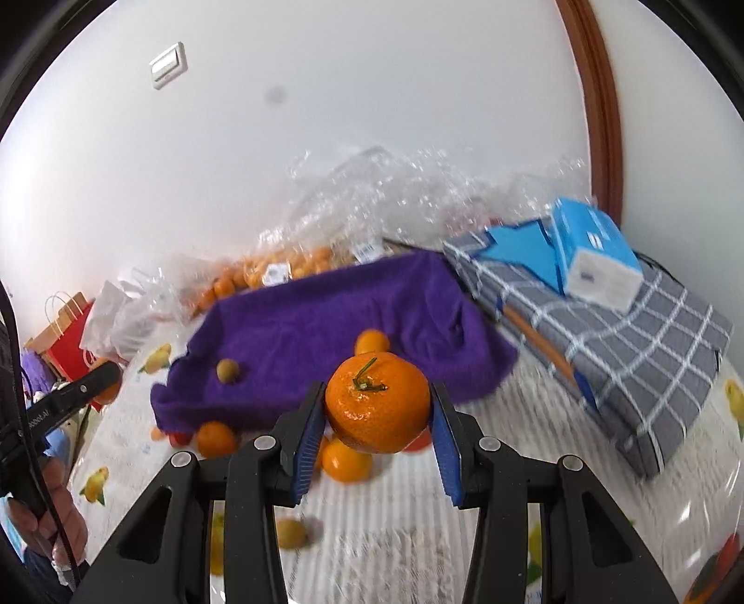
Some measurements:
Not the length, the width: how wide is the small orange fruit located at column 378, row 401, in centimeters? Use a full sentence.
The span of the small orange fruit located at column 378, row 401 from edge to edge is 3.8 centimeters.

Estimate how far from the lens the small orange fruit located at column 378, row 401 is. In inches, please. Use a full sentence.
The range from the camera to the small orange fruit located at column 378, row 401 is 3.7 inches.

